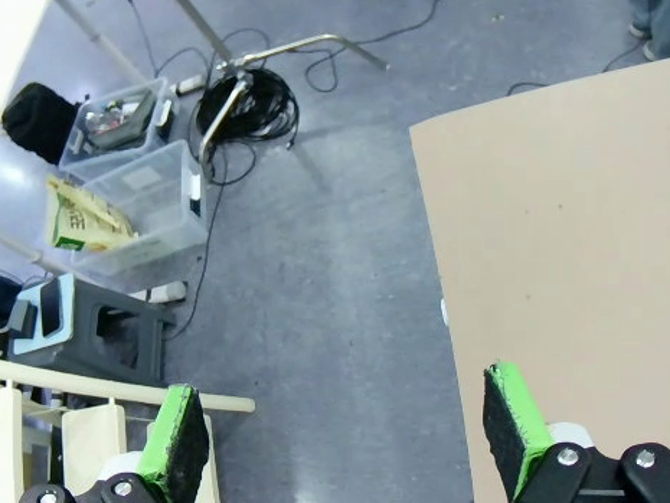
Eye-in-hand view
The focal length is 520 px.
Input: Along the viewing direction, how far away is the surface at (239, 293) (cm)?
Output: 165.0cm.
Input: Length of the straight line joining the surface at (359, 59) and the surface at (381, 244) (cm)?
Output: ~75.8cm
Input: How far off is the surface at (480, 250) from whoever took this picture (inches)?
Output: 19.1in.
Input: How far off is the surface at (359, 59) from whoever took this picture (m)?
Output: That's 1.853m.
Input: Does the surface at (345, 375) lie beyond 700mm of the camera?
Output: Yes
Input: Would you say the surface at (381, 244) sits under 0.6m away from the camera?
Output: No
